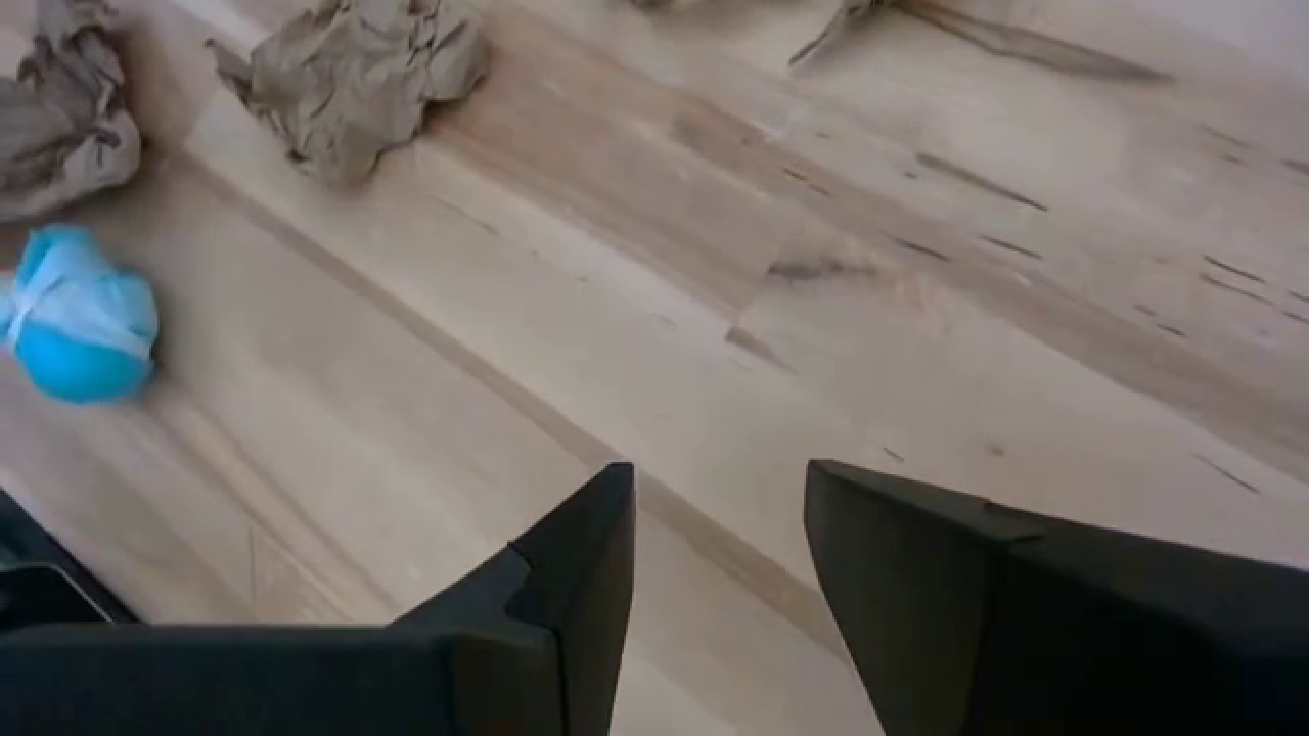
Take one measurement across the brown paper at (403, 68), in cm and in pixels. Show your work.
Real size: about 7.6 cm
Endpoints: (260, 120), (483, 40)
Size in pixels = sqrt((483 - 260)^2 + (120 - 40)^2) = 237 px
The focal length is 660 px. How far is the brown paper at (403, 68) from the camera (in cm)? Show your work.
Distance = focal length * real size / size in pixels = 660 * 7.6 / 237 = 21.2 cm
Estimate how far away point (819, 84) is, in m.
0.192
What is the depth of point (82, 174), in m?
0.222
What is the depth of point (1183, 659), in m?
0.040
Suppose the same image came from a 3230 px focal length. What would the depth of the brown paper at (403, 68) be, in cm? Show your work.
Distance = focal length * real size / size in pixels = 3230 * 7.6 / 237 = 103.6 cm
